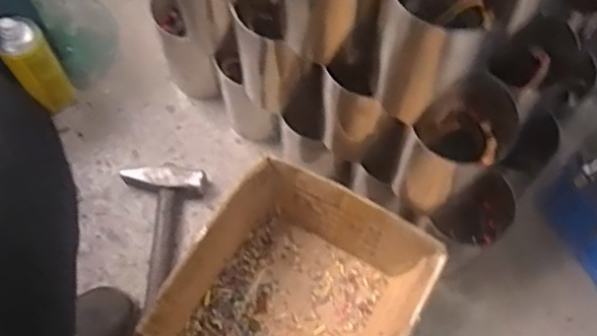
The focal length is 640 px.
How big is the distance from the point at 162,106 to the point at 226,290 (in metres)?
0.33

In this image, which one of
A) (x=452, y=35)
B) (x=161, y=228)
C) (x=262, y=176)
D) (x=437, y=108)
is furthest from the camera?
(x=161, y=228)

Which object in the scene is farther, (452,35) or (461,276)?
(461,276)

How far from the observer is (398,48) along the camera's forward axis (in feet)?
2.08

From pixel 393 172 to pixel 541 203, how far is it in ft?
0.98

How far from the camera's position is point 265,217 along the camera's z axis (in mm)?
957

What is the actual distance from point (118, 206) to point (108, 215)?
2.0cm

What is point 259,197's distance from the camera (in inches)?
34.65

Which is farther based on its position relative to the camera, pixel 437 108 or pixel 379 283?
pixel 379 283

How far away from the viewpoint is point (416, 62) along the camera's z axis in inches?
24.82

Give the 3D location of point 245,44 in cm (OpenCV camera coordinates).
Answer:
(-6.4, -15.2, 83.2)

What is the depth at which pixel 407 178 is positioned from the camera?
0.80 m

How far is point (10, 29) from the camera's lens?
904 mm

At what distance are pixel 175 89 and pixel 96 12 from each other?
198 mm

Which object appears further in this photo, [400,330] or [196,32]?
[196,32]

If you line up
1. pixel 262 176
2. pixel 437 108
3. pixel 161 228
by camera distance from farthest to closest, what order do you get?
1. pixel 161 228
2. pixel 262 176
3. pixel 437 108

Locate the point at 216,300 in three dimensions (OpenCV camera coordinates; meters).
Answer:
(-0.114, 0.190, 0.895)

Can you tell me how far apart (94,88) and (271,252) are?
0.40 metres

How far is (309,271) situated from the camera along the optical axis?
92.7 centimetres

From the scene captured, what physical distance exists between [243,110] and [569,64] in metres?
0.48

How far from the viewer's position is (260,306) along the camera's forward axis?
902 mm

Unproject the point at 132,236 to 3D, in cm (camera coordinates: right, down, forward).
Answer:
(-24.3, 10.4, 95.6)

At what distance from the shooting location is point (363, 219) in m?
0.86
